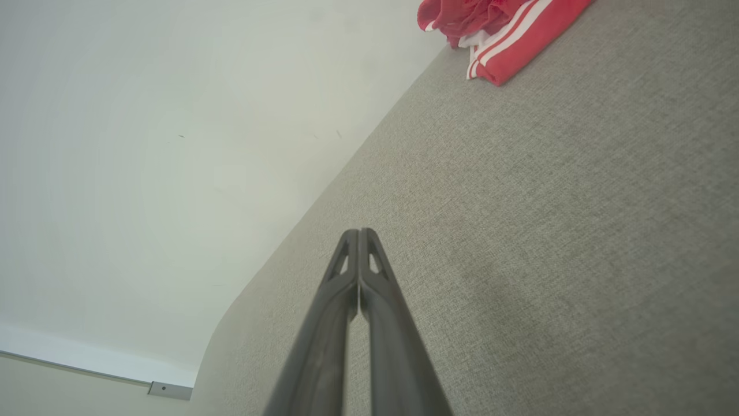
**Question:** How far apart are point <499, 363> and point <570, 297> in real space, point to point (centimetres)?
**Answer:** 4.6 cm.

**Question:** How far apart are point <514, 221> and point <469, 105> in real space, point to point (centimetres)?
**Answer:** 14.8 cm.

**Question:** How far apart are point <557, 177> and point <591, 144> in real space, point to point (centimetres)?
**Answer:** 2.4 cm.

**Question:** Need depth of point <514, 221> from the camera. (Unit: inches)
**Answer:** 6.7 in.

